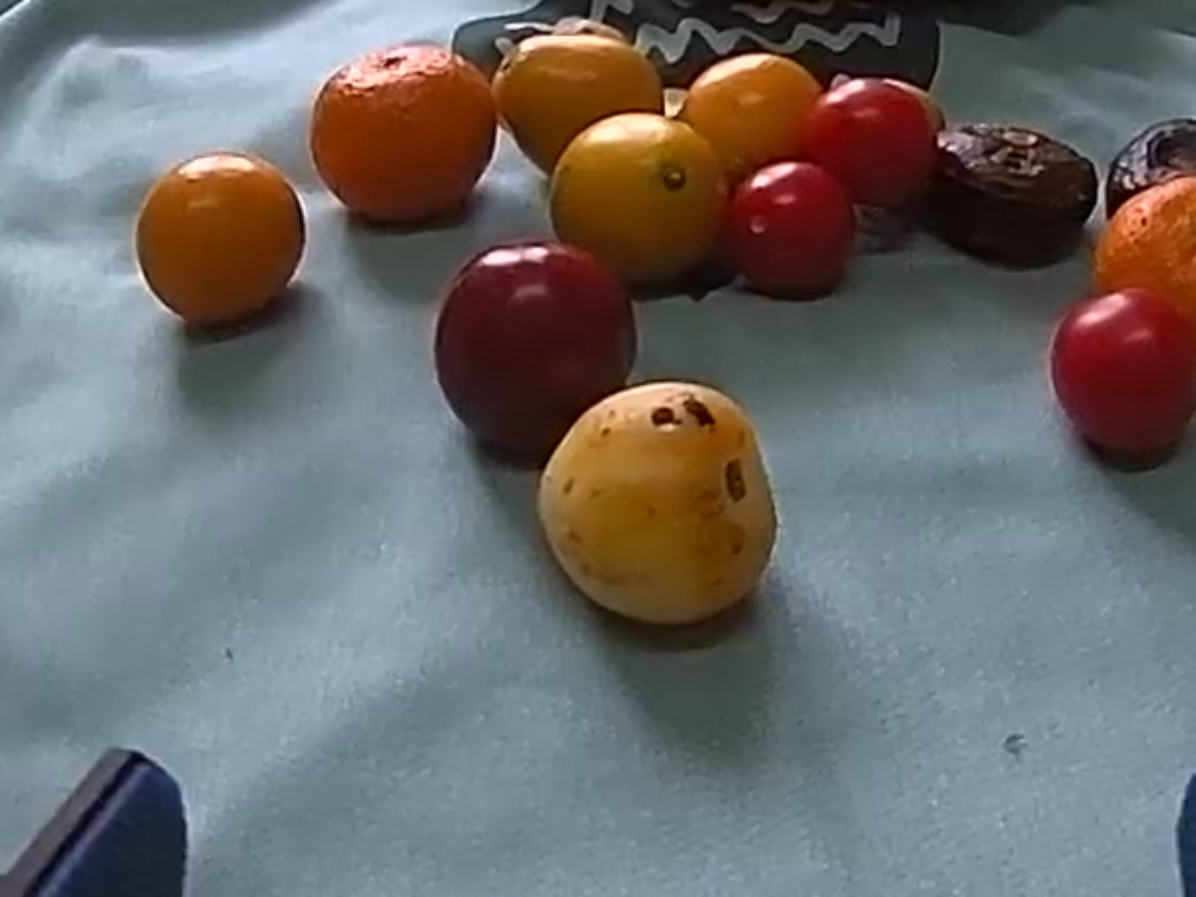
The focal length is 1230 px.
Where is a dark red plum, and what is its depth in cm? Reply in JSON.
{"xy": [534, 346], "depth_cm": 22.0}
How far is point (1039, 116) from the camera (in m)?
0.325
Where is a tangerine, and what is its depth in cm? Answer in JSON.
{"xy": [404, 130], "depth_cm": 27.5}
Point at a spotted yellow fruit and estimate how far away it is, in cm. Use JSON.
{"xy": [659, 500], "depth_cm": 18.8}
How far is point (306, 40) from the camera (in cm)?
36.3
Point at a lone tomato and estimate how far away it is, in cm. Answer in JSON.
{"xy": [1129, 370], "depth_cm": 22.0}
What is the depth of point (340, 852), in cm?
16.8
